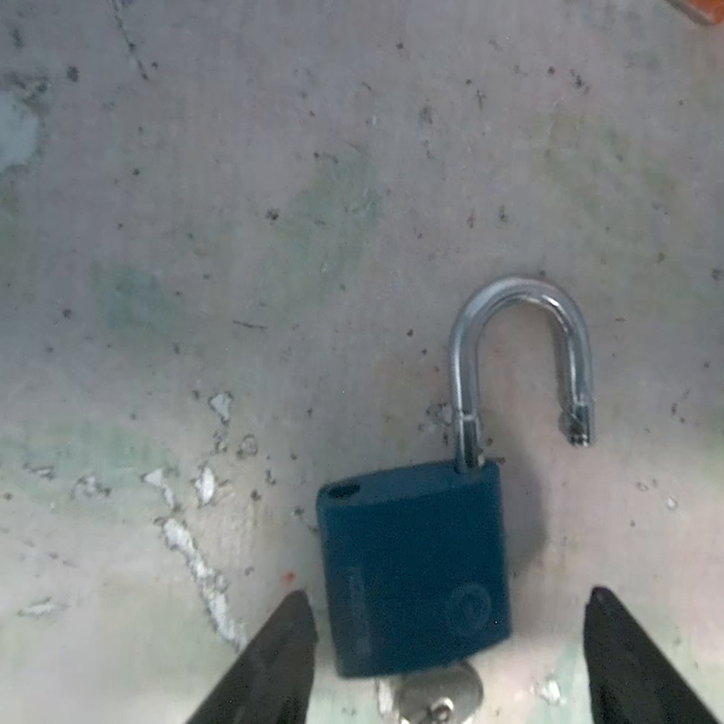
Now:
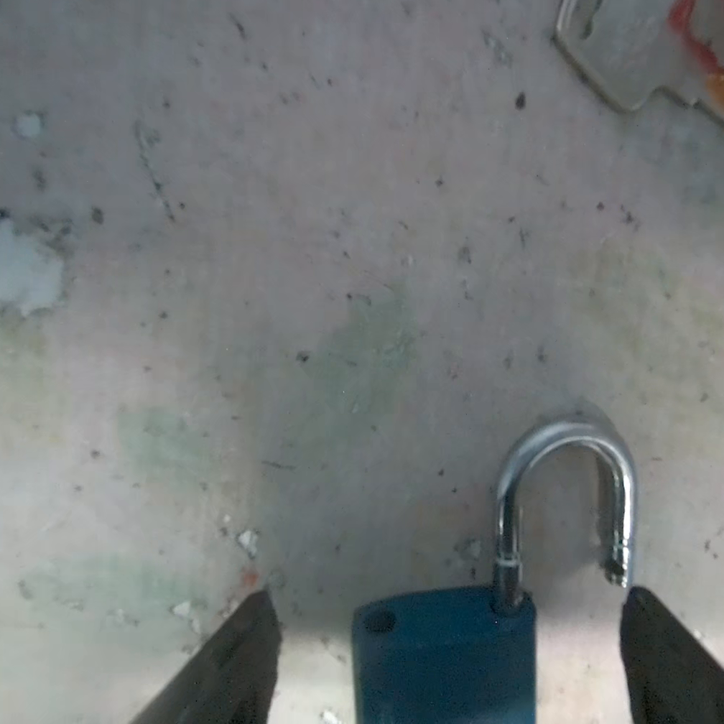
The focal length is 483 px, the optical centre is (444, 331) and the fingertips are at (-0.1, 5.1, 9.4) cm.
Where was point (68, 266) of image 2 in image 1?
[44, 123]
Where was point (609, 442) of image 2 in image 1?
[559, 299]
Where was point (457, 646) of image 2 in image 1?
[420, 498]
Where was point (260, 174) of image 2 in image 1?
[229, 35]
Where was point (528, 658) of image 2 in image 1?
[494, 513]
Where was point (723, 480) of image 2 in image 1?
[685, 342]
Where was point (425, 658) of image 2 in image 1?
[389, 511]
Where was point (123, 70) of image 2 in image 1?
out of view
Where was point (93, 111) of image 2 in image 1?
out of view
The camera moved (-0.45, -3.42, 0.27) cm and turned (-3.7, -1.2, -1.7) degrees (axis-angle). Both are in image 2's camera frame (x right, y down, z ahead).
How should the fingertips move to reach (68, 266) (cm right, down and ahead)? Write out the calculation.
Same point in image 1: (44, 123)
Lens distortion: small
Without the rotation = (44, 123) rotated by (3.7, 1.2, 1.7) degrees = (56, 77)
Shift in y = 77 - 266 = -189 px
Pixels from centre = 77 - 331 = -254 px
Depth = (focal length * move down - pixels from centre * move ahead) / shift = (483 * (-3.42) - (-254) * 0.27) / (-189) = (-1651.86 - (-68.58)) / (-189) = -1583.28 / (-189) = 8.4 cm
Right of the camera = (x - centre x) * depth / focal length = (68 - 444) * 8.4 / 483 = -6.5 cm
Down from the camera = (y - centre y) * depth / focal length = (266 - 331) * 8.4 / 483 = -1.1 cm
Offset = (right, down, depth) - fingertips = (-6.5, -1.1, 8.4) - (-0.1, 5.1, 9.4) = (-6.4, -6.2, -1.0) cm
Would closing now pinch that exact spot? no
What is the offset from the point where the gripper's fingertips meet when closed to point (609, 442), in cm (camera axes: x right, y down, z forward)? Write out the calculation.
Same point in image 1: (559, 299)
Lens distortion: small
Without the rotation = (559, 299) rotated by (3.7, 1.2, 1.7) degrees = (572, 271)
Shift in y = 271 - 442 = -171 px
Pixels from centre = 271 - 331 = -60 px
Depth = (focal length * move down - pixels from centre * move ahead) / shift = (483 * (-3.42) - (-60) * 0.27) / (-171) = (-1651.86 - (-16.2)) / (-171) = -1635.66 / (-171) = 9.6 cm
Right of the camera ≈ 3.3 cm
Down from the camera ≈ 2.0 cm
Offset = (right, down, depth) - fingertips = (3.3, 2.0, 9.6) - (-0.1, 5.1, 9.4) = (3.4, -3.1, 0.2) cm
Would closing now pinch that exact spot? no
